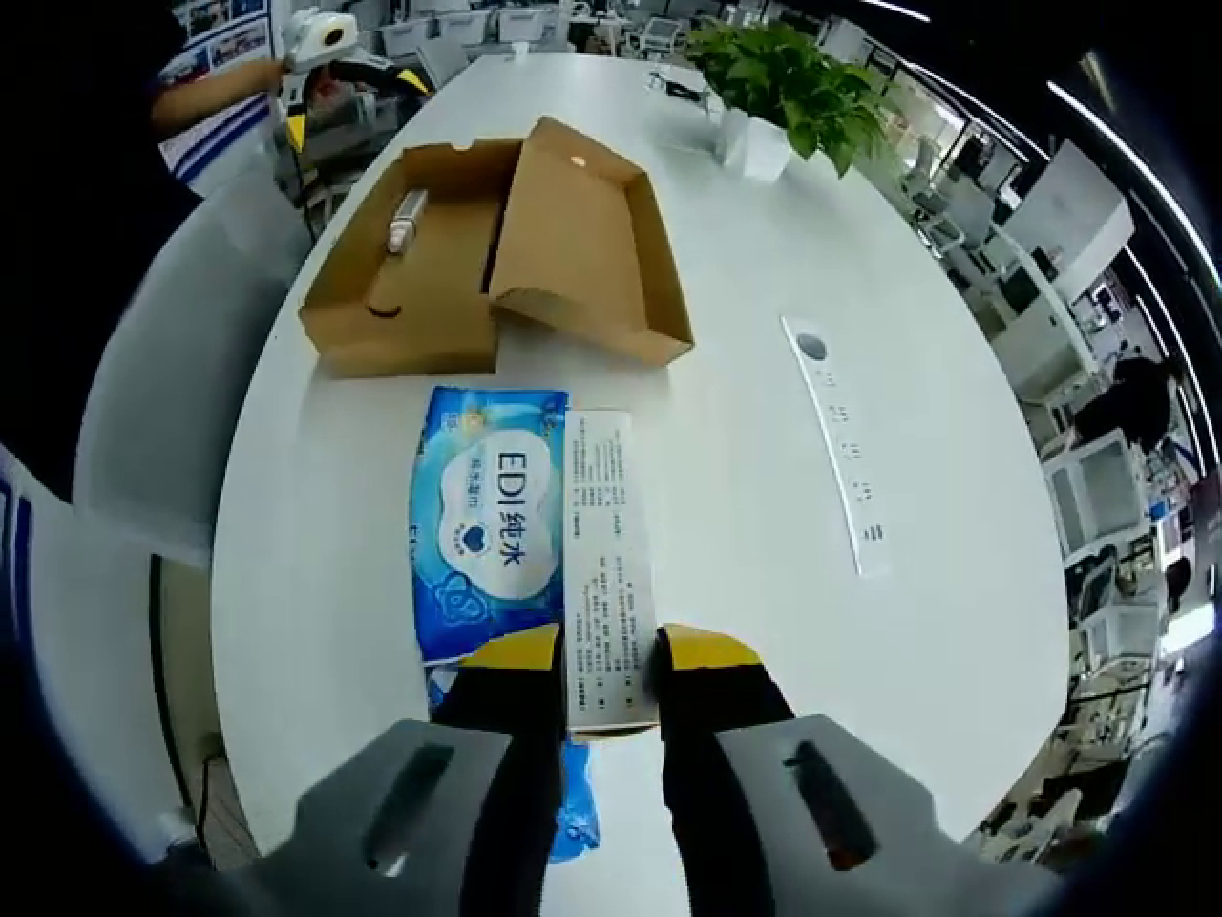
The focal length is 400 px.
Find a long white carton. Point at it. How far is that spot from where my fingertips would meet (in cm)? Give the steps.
Where the fingertips would meet: pixel (646, 616), depth ≈ 12.8 cm
Long white carton: pixel (610, 554), depth ≈ 12.2 cm
Forward = object depth - fingertip depth = 12.2 - 12.8 = -0.6 cm
Right of the fingertips ≈ -1.2 cm
Down from the fingertips ≈ -2.3 cm
Straight-line distance = √(forward² + right² + down²) = √((-0.6)² + (-1.2)² + (-2.3)²) = 2.7 cm
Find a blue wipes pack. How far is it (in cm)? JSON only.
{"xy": [487, 518], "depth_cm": 24.0}
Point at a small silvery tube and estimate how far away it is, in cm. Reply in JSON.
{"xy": [405, 214], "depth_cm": 36.0}
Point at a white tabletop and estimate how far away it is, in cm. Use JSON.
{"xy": [764, 476], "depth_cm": 32.2}
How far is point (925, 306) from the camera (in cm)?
51.9
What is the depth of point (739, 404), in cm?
35.0
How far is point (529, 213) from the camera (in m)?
0.307
